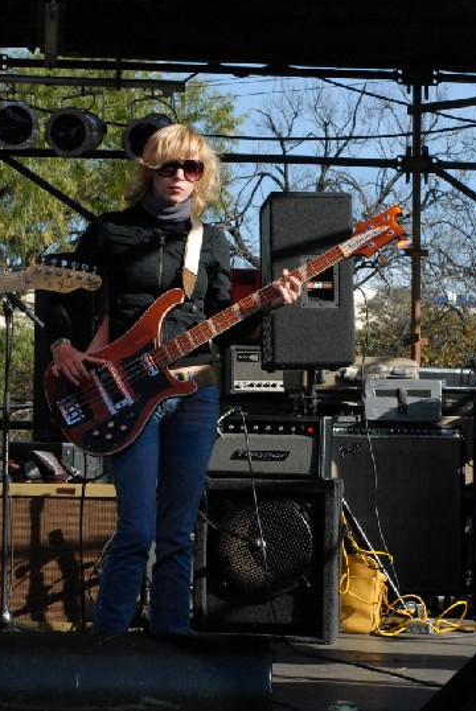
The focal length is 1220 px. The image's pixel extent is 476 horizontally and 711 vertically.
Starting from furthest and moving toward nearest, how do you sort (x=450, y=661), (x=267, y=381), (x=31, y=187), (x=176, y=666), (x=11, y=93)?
1. (x=31, y=187)
2. (x=11, y=93)
3. (x=267, y=381)
4. (x=450, y=661)
5. (x=176, y=666)

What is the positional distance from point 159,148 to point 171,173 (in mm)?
87

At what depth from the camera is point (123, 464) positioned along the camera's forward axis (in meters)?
3.65

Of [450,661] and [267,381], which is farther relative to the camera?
[267,381]

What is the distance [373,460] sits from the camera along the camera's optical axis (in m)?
5.93

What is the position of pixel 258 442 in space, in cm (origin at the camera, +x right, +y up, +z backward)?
(9, -36, -514)

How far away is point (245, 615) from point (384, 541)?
1.05 m

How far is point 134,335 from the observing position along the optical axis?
12.3ft

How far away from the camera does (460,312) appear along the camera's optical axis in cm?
2317

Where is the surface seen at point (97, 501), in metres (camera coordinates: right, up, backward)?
(-0.63, -0.65, -5.44)

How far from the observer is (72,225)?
26.8 m

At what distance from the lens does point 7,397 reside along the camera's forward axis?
15.3 ft

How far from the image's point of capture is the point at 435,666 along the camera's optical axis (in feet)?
15.1

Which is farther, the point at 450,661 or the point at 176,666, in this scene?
the point at 450,661

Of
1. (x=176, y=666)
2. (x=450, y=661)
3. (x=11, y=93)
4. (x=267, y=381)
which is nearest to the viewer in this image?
(x=176, y=666)

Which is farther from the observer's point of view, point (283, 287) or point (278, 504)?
point (278, 504)

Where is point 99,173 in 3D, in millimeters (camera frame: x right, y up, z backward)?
(-2862, 3766, -25233)

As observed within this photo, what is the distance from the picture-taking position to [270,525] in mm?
5028

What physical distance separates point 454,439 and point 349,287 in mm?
1188

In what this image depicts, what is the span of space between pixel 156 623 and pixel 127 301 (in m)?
1.00

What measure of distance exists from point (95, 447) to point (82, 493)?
1.39 meters

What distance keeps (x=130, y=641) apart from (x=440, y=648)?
2.51 metres

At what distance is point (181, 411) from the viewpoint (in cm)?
373
